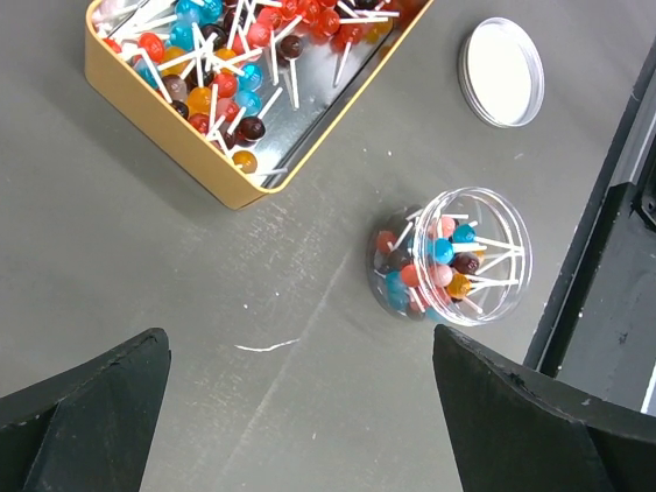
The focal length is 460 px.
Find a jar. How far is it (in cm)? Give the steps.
Pixel: (449, 261)
Edges: (435, 198), (462, 325)
Apparent span = √((462 - 435)² + (325 - 198)²) = 130 px
Physical span ≈ 7.7 cm
Depth = focal length × physical span / apparent span = 460 × 7.7 / 130 = 27.2 cm
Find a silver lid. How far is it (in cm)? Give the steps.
Pixel: (501, 72)
Edges: (483, 22), (518, 126)
Apparent span = √((518 - 483)² + (126 - 22)²) = 110 px
Physical span ≈ 8.7 cm
Depth = focal length × physical span / apparent span = 460 × 8.7 / 110 = 36.4 cm
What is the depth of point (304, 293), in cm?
28.7
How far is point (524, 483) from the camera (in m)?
0.088
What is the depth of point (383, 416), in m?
0.310
